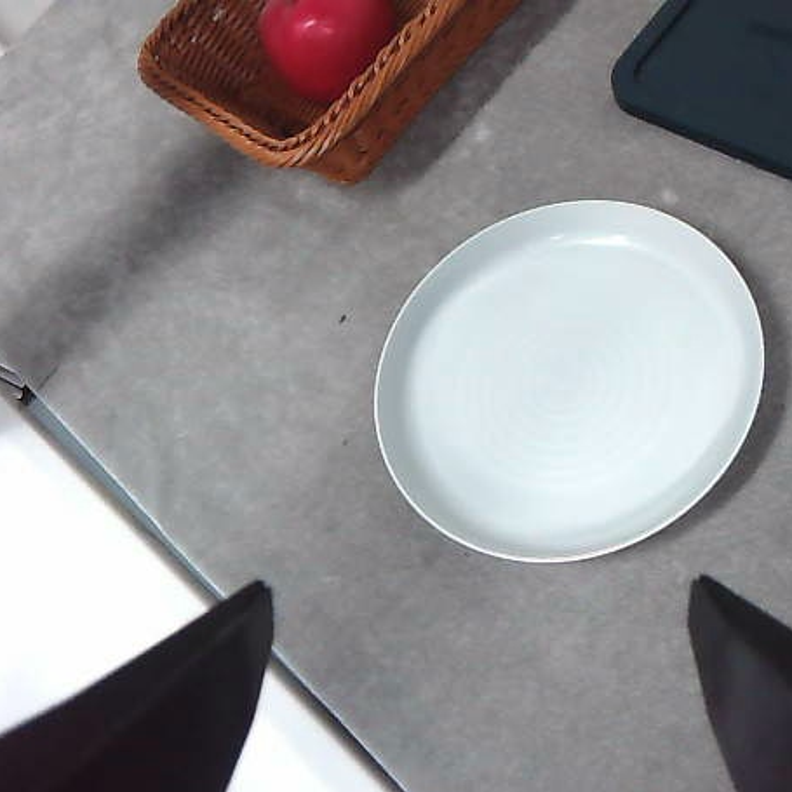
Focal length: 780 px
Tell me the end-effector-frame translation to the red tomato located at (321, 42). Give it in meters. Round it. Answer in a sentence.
Using the gripper's own axes, the move from the fingertips to the red tomato located at (321, 42) is 0.09 m to the left, 0.11 m up and 0.40 m forward.
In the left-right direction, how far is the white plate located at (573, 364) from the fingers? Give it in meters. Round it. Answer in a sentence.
The left/right gap between the gripper fingers and the white plate located at (573, 364) measures 0.05 m to the right.
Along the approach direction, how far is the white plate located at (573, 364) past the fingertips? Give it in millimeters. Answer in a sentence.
The forward distance from the fingertips along the tool axis to the white plate located at (573, 364) is 261 mm.
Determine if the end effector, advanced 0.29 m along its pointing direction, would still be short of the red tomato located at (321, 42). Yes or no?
Yes
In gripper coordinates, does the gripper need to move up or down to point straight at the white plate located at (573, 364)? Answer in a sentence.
In the gripper's frame, the vertical direction toward the white plate located at (573, 364) is down.
